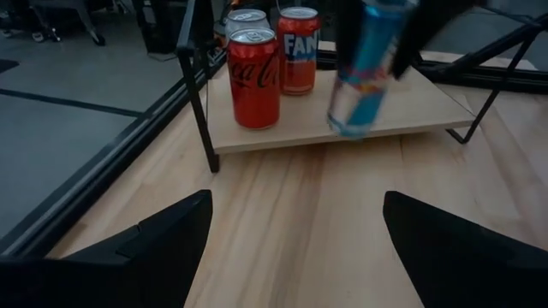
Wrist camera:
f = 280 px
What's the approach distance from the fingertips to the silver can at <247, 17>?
32.9 cm
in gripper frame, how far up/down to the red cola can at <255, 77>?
Up: 3.1 cm
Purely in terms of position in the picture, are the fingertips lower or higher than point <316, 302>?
Higher
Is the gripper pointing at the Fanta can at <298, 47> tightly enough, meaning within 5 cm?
No
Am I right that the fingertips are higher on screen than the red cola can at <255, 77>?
No
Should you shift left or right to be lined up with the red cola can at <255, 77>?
Left
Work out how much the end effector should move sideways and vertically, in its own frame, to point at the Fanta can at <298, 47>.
Right: 2.2 cm and up: 6.7 cm
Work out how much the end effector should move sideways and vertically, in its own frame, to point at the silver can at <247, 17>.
Left: 5.1 cm and up: 10.6 cm
